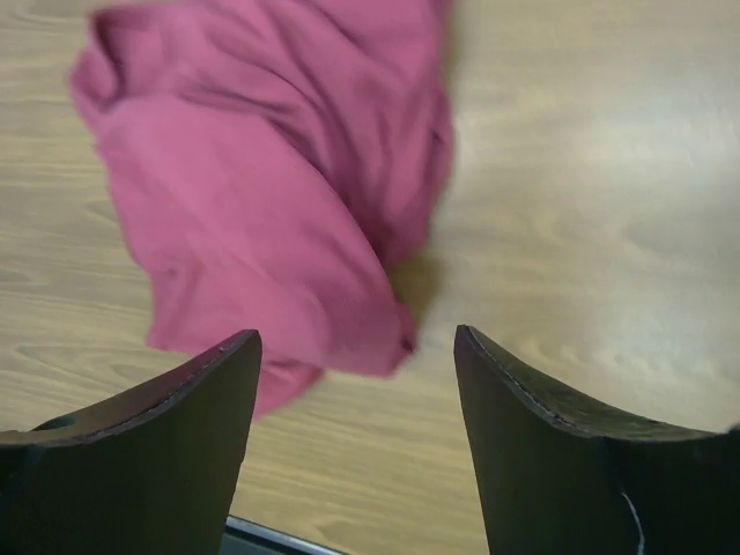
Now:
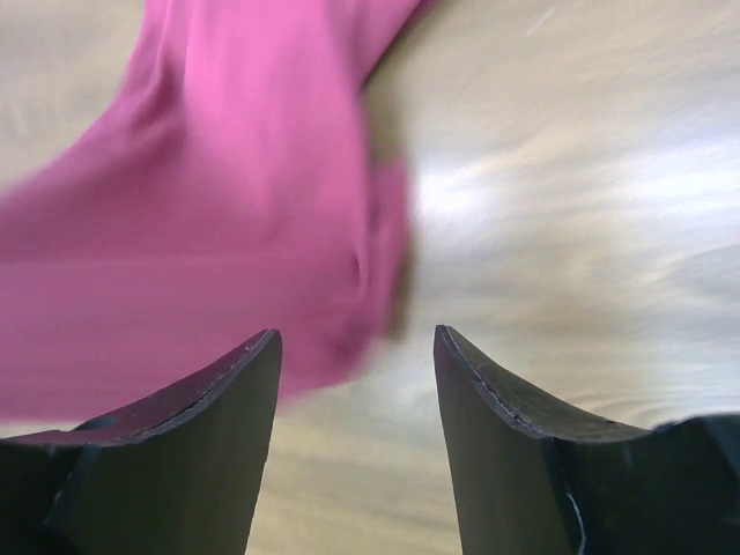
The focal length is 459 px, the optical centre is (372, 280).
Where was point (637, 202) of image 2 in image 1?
[598, 168]
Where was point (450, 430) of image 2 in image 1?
on the gripper
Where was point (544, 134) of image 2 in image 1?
[524, 100]
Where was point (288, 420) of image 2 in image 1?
hidden
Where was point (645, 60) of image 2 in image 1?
[618, 40]
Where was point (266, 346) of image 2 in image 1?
on the gripper
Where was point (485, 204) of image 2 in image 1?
[467, 160]
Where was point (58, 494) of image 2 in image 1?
on the gripper
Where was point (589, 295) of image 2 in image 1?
[550, 246]
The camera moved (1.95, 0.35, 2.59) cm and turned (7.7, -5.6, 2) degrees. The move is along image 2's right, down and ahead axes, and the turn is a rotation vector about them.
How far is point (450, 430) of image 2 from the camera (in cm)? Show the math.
Match in image 1: it moves with the camera, so can't triangulate
Depth ≈ 12.3 cm
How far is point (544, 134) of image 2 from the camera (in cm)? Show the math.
Match in image 1: (524, 100)
Lens distortion: small
With the camera's turn undone = (524, 100) rotated by (-7.7, 5.6, -2) degrees = (562, 157)
Shift in y = 157 - 134 = 23 px
Pixels from centre = 157 - 280 = -123 px
Depth = (focal length * move down - pixels from centre * move ahead) / shift = (459 * 0.35 - (-123) * 2.59) / 23 = (160.65 - (-318.57)) / 23 = 479.22 / 23 = 20.8 cm
